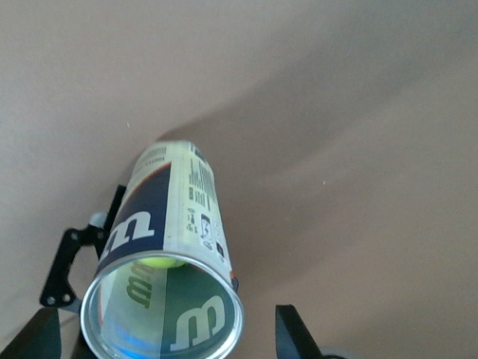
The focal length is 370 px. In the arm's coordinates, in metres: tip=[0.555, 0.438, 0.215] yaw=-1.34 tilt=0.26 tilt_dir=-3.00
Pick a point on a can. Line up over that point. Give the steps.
Can: at (159, 324)
Spot straight below the gripper: (184, 166)
Offset right in the image ≈ -0.009 m
Offset up in the image ≈ -0.040 m
Image right, in the arm's axes = (cos(yaw), sin(yaw)) = (cos(-1.34), sin(-1.34)) = (0.229, -0.973)
Image up, in the arm's axes = (-sin(yaw), cos(yaw)) = (0.973, 0.229)
Move = offset right × image right + offset up × image up = -0.009 × (0.229, -0.973) + (-0.040) × (0.973, 0.229) = (-0.041, 0.000) m
New position = tip + move = (0.555, 0.438) + (-0.041, 0.000) = (0.514, 0.438) m
Length of the move = √((-0.041)² + 0.000²) = 0.041 m
Lined up before moving (within 0.02 m)? 0.041 ≥ 0.02, so no
